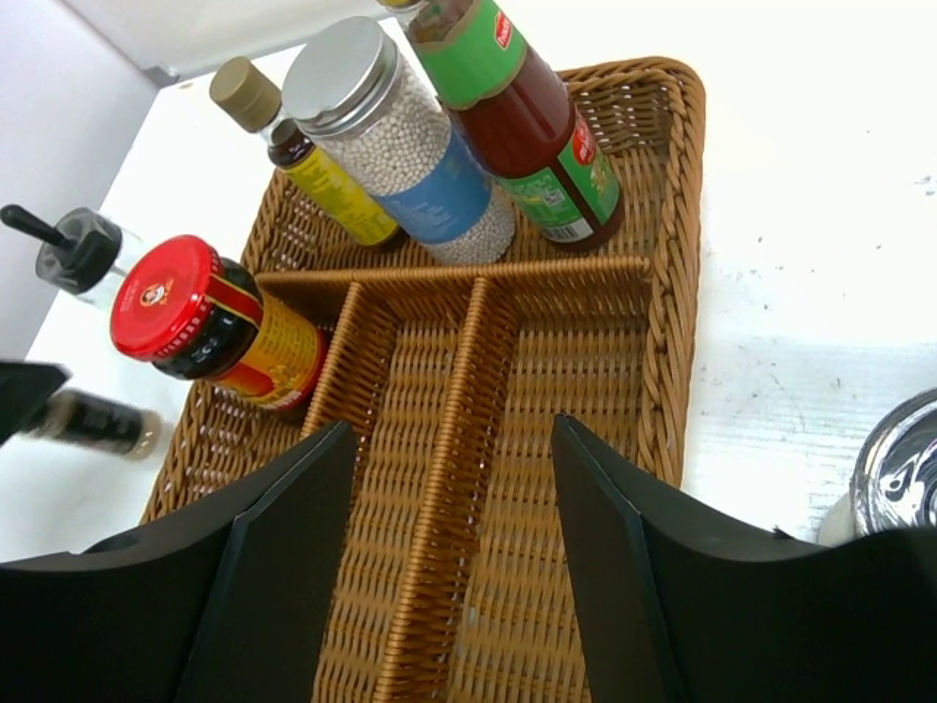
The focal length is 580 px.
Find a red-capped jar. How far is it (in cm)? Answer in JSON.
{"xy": [193, 315], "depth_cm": 26.0}
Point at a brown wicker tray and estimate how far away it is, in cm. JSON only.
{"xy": [425, 589], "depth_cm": 25.7}
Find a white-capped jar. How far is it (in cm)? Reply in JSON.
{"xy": [356, 95], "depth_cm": 24.4}
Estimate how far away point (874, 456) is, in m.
0.136
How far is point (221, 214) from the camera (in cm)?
54.2
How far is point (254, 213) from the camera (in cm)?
51.9
